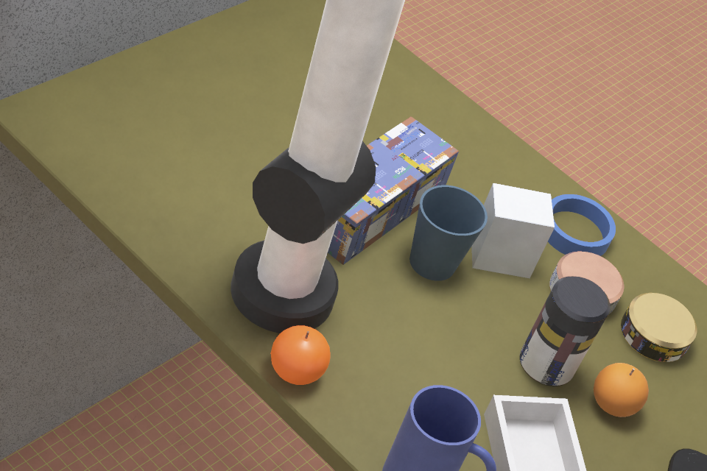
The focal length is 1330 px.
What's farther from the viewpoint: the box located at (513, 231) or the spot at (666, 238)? The spot at (666, 238).
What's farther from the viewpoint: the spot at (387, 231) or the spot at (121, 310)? The spot at (121, 310).
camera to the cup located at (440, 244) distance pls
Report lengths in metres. 1.53 m.
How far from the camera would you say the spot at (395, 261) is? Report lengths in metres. 1.59 m.
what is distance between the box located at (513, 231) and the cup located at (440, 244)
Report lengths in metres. 0.10 m.
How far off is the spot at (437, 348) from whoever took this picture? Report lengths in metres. 1.51 m.
